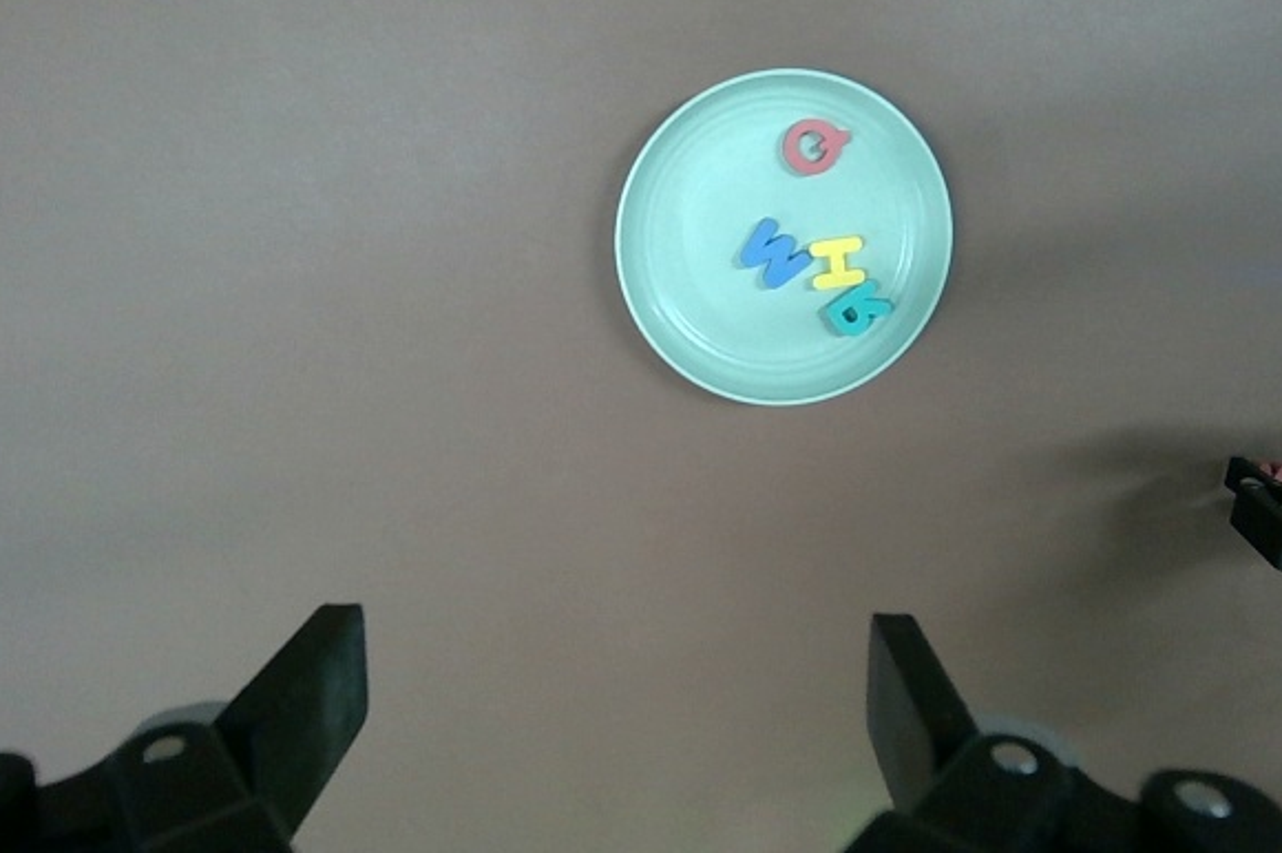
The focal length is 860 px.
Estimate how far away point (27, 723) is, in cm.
60.8
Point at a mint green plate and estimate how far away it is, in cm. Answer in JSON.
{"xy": [712, 173], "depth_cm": 51.7}
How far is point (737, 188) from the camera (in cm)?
52.0
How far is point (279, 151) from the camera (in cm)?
51.8
